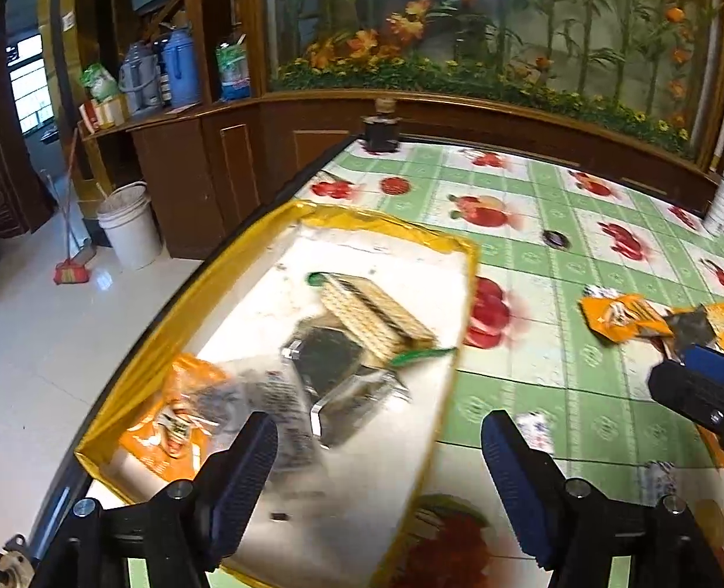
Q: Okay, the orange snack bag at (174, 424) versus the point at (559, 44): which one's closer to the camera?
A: The orange snack bag at (174, 424).
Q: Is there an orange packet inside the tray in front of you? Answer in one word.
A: Yes
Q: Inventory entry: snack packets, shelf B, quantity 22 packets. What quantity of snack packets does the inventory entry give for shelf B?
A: 22 packets
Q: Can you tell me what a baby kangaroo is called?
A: A joey
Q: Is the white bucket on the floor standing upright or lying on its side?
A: The white bucket is standing upright.
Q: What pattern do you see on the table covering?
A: It has green and white checks with red fruit pictures.
